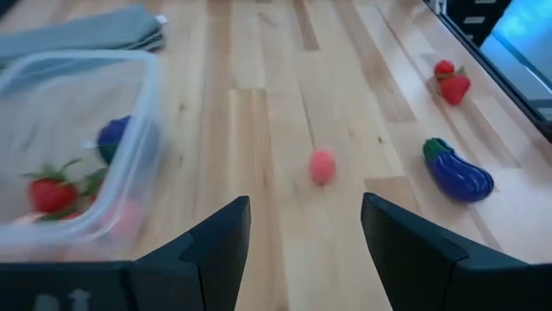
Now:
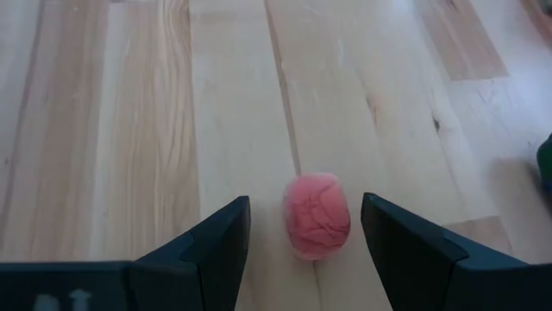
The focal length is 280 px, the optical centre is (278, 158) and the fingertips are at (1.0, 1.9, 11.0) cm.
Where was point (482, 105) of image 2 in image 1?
[403, 133]
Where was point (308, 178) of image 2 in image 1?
[319, 151]
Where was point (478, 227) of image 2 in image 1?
[396, 180]
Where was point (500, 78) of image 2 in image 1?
[413, 122]
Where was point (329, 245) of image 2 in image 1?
[327, 172]
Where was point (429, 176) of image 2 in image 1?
[374, 159]
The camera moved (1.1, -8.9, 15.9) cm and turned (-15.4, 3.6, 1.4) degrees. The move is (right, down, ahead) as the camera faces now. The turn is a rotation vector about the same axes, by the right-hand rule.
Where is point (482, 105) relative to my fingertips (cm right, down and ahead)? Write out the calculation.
Same point in image 1: (403, 133)
Lens distortion: small
Without the rotation = (403, 133) rotated by (15.4, -3.6, -1.4) degrees = (388, 52)
Disparity in x = 388 − 482 = -94 px
Pixels from centre = 388 − 278 = 110 px
Depth = (focal length × move right − pixels from centre × move ahead) / disparity = (280 × 1.1 − 110 × 15.9) / (-94) = (308 − 1749) / (-94) = -1441 / (-94) = 15.3 cm
Right of the camera ≈ 11.3 cm
Down from the camera ≈ -2.9 cm
Offset = (right, down, depth) − fingertips = (11.3, -2.9, 15.3) − (1.0, 1.9, 11.0) = (10.3, -4.8, 4.3) cm
Between the fingers? no
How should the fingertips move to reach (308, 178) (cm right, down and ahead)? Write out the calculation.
Same point in image 1: (319, 151)
Lens distortion: small
Without the rotation = (319, 151) rotated by (15.4, -3.6, -1.4) degrees = (301, 73)
Disparity in y = 73 − 178 = -105 px
Pixels from centre = 73 − 158 = -85 px
Depth = (focal length × move down − pixels from centre × move ahead) / disparity = (280 × (-8.9) − (-85) × 15.9) / (-105) = (-2492 − (-1351.5)) / (-105) = -1140.5 / (-105) = 10.9 cm
Right of the camera = (x − centre x) × depth / focal length = (308 − 278) × 10.9 / 280 = 1.2 cm
Down from the camera = (y − centre y) × depth / focal length = (178 − 158) × 10.9 / 280 = 0.8 cm
Offset = (right, down, depth) − fingertips = (1.2, 0.8, 10.9) − (1.0, 1.9, 11.0) = (0.2, -1.1, -0.1) cm
Between the fingers? maybe
